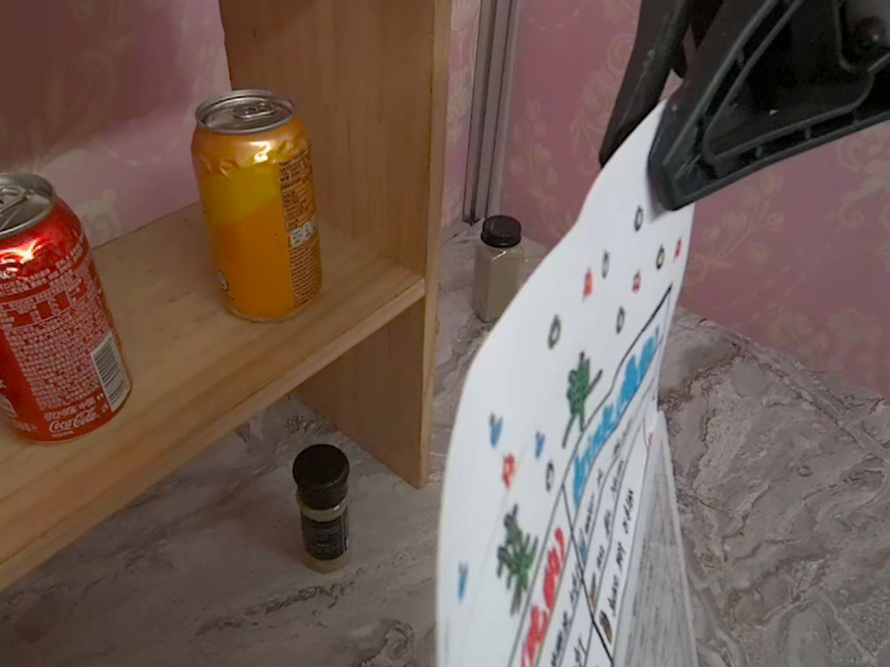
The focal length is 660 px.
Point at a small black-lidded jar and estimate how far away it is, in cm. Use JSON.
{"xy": [318, 470], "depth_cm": 47.8}
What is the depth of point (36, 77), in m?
0.458
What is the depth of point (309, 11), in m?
0.407
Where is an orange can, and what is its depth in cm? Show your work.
Pixel: (246, 141)
Edges: (206, 215), (313, 194)
Size in pixels = sqrt((313 - 206)^2 + (215 - 194)^2) = 109 px
True size ≈ 6.0 cm
Depth = focal length * true size / size in pixels = 660 * 6.0 / 109 = 36.3 cm
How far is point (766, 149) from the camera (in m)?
0.173
